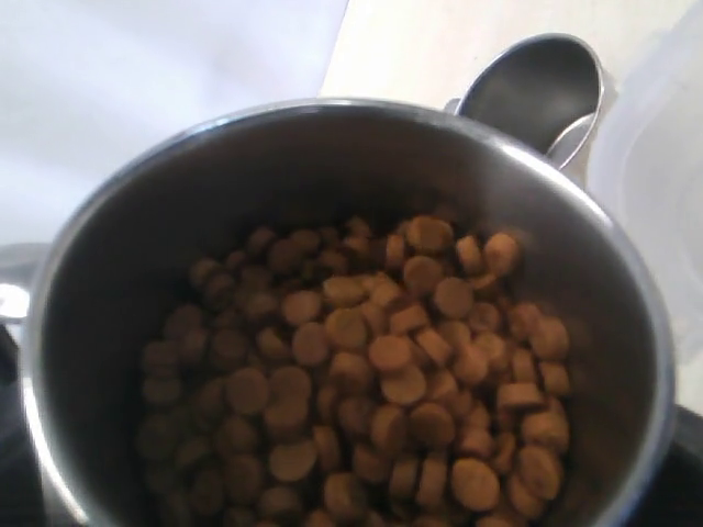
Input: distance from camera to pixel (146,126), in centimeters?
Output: The depth is 48.0cm.
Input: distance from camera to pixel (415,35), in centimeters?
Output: The depth is 47.4cm.
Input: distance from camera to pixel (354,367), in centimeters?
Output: The depth is 8.2cm.
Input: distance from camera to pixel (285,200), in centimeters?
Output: The depth is 10.4cm.
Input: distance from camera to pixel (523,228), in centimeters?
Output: The depth is 9.2cm.
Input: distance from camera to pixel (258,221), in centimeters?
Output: The depth is 10.6cm.
